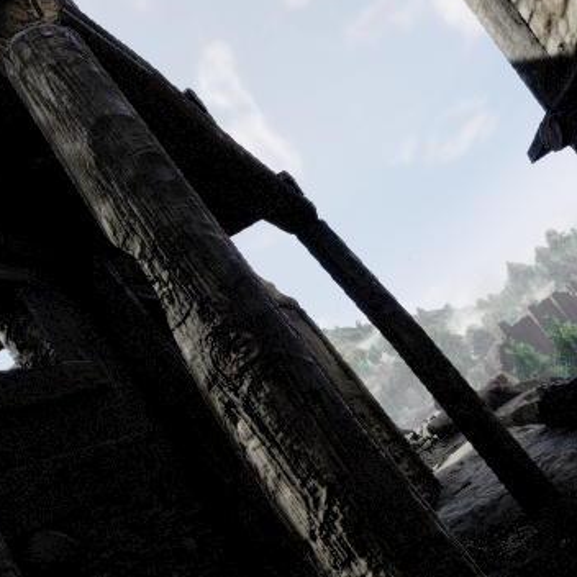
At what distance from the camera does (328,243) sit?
6.80 metres

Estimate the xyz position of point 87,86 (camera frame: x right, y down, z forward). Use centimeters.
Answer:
(-95, -96, 259)

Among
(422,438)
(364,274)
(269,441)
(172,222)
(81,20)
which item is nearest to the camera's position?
(269,441)

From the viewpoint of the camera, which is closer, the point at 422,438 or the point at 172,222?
the point at 172,222

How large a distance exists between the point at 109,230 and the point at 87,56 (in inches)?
42.1

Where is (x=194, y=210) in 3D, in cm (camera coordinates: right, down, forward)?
(-39, -33, 227)

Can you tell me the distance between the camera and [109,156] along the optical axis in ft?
7.81

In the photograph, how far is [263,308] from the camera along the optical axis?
204cm

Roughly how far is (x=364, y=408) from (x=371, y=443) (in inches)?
369

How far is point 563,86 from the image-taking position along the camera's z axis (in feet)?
13.9

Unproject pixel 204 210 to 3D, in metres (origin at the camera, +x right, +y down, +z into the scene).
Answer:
(-0.36, -0.34, 2.32)

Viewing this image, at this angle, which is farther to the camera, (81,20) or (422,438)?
(422,438)

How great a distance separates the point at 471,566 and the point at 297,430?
72 centimetres

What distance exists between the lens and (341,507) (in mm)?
1694

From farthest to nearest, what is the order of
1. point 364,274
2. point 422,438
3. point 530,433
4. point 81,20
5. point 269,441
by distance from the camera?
point 422,438
point 530,433
point 364,274
point 81,20
point 269,441

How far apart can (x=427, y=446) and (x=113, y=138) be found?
63.0 ft

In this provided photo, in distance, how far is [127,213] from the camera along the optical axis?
2.27 m

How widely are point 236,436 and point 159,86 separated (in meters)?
2.78

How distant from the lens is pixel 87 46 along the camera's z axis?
113 inches

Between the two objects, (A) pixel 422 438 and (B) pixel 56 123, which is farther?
(A) pixel 422 438

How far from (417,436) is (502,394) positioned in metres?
4.65

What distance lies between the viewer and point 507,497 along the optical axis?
7.17 meters

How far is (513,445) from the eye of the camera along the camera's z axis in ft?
19.0
